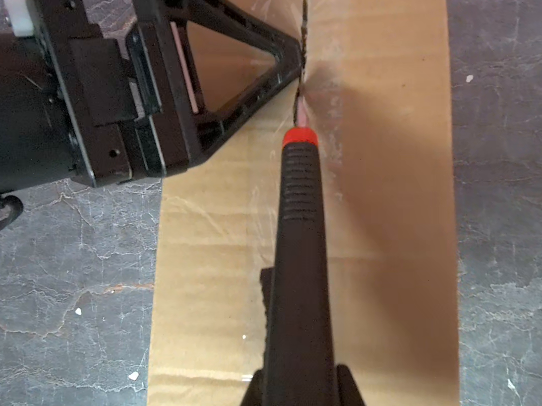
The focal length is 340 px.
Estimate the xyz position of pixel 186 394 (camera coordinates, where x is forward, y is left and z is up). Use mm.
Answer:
(147, 35, -75)

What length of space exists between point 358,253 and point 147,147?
0.296 ft

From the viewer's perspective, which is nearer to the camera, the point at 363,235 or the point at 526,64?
the point at 363,235

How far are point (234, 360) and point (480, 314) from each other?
0.231m

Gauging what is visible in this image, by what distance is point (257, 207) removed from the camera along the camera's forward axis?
0.150 m

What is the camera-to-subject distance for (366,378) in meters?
0.135

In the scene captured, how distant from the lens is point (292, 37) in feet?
0.509

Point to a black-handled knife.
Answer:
[298, 226]

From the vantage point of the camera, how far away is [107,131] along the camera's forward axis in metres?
0.124

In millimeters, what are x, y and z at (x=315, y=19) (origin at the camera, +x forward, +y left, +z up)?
(154, -21, 79)

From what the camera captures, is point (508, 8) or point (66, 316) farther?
point (66, 316)

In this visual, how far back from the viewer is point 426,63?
14.5 cm

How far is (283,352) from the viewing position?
78 mm

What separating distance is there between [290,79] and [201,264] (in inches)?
3.42

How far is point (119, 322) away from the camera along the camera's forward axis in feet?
1.099

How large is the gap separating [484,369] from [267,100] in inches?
10.69

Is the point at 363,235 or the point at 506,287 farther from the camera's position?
the point at 506,287

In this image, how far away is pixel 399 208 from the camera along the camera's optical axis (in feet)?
0.459

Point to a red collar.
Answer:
[298, 136]
